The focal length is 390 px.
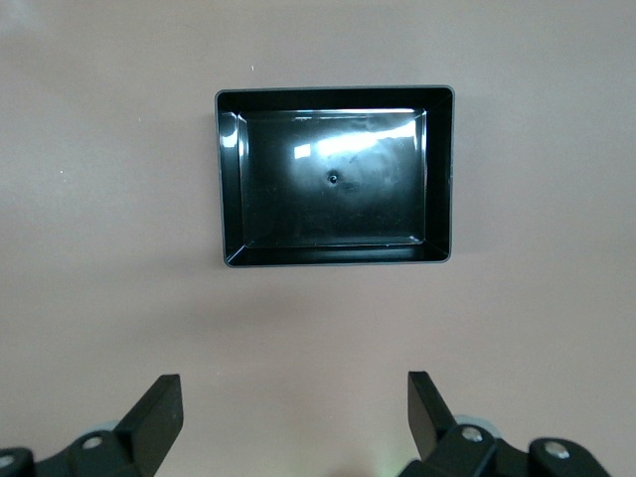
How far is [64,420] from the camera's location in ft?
2.250

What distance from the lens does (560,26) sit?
1.916 feet

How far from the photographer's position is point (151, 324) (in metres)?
0.659

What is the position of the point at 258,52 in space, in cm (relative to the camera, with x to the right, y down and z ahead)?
(-9.5, -29.1, 59.1)

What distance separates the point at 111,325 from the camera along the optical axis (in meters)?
0.659

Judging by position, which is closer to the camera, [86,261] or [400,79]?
[400,79]

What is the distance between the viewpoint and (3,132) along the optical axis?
609 millimetres

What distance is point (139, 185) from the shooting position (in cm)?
62.3

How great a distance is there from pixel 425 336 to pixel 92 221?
1.945 feet

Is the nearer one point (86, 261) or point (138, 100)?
point (138, 100)

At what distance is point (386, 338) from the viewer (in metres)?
0.663

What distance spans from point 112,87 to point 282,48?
0.274m

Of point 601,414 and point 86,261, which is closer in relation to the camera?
point 86,261

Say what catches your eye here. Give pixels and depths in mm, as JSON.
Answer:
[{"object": "box", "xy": [335, 174], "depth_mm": 620}]

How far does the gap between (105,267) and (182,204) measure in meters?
0.173

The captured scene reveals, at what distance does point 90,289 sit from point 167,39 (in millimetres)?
428

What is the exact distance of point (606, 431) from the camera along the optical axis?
2.261 feet

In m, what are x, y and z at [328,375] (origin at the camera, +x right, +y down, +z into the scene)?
(0.014, 0.237, 0.674)
